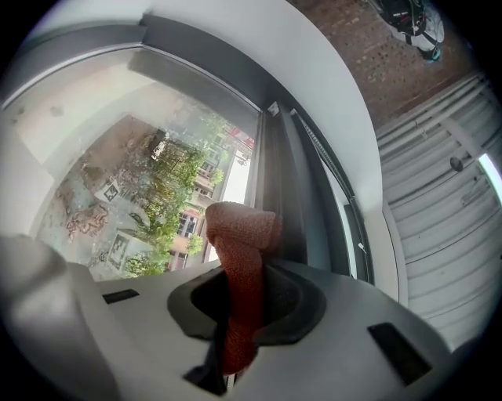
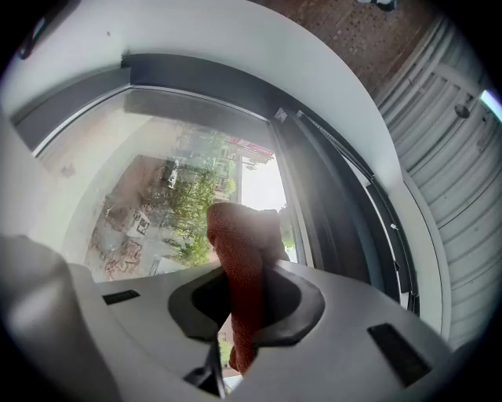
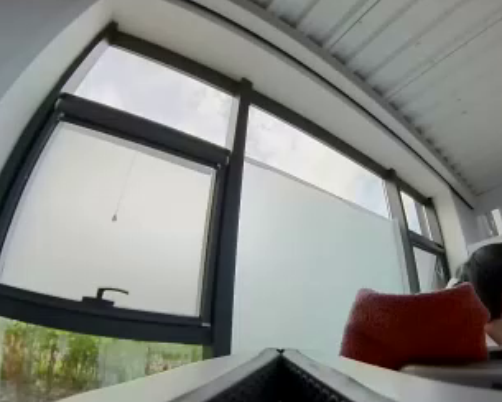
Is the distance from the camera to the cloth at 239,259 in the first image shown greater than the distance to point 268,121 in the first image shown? nope
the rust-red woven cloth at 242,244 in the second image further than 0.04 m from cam yep
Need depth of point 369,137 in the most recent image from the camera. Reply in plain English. It's roughly 2.087 m from the lens.
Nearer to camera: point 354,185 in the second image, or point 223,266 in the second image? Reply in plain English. Point 223,266 in the second image.
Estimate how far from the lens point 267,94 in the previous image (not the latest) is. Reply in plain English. Roughly 0.336 m from the viewpoint.
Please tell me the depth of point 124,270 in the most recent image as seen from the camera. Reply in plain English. I'd estimate 0.935 m.
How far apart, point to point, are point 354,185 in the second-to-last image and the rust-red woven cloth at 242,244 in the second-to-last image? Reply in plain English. 0.219 m
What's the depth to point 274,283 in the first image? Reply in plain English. About 0.071 m from the camera.
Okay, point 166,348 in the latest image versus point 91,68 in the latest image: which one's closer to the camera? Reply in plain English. Point 166,348 in the latest image is in front.
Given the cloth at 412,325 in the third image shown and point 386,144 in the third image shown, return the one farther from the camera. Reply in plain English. The more distant is point 386,144 in the third image shown.
